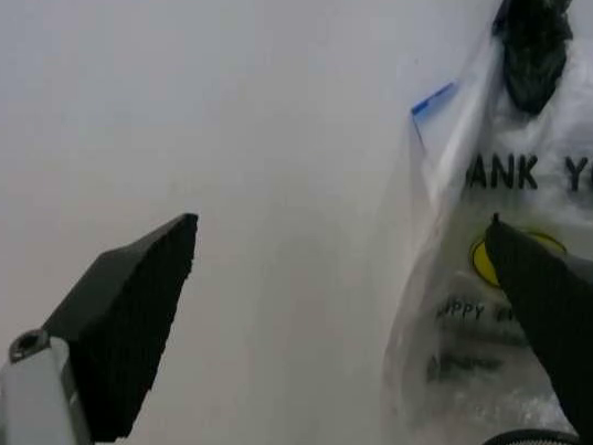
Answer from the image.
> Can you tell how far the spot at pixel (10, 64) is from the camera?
0.49 m
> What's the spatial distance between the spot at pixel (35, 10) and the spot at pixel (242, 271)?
0.37 m
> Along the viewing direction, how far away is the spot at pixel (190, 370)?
0.55 m
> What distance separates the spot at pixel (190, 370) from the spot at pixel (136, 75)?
0.33 m
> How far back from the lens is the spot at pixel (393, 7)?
0.44 m
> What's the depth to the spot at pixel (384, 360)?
0.48 m
